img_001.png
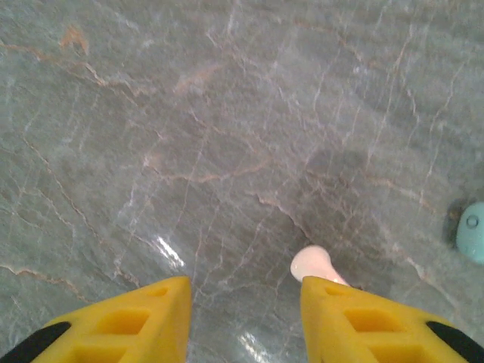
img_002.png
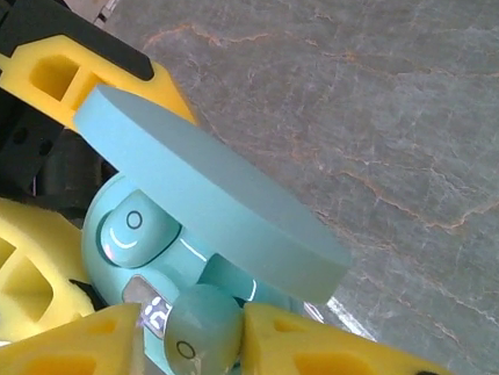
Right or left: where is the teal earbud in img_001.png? Right.
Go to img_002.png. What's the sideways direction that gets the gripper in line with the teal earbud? Left.
